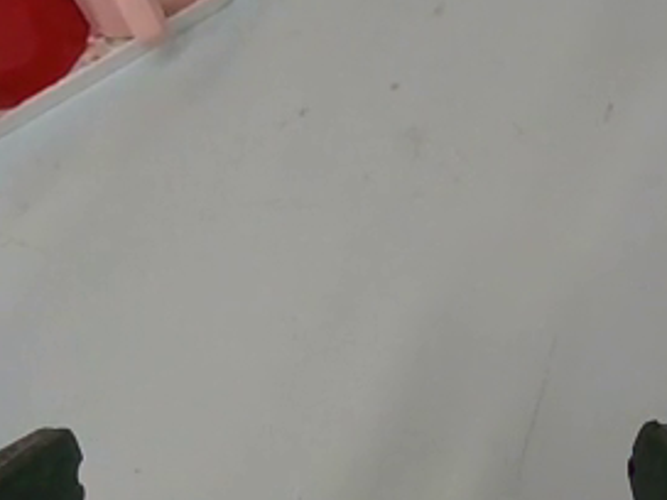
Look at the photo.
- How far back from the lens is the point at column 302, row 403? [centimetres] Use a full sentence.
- The point at column 302, row 403 lies at roughly 38.7 cm from the camera.
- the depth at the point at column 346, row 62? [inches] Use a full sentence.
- The distance from the camera to the point at column 346, row 62 is 19.3 in.
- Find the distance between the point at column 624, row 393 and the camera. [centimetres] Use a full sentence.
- In this image, the depth of the point at column 624, row 393 is roughly 34.4 cm.
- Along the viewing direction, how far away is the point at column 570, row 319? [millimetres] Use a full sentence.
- Looking through the camera, the point at column 570, row 319 is about 368 mm away.
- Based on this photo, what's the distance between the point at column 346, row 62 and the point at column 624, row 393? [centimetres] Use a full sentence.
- The Euclidean distance from the point at column 346, row 62 to the point at column 624, row 393 measures 22.8 cm.
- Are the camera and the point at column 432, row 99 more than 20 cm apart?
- yes
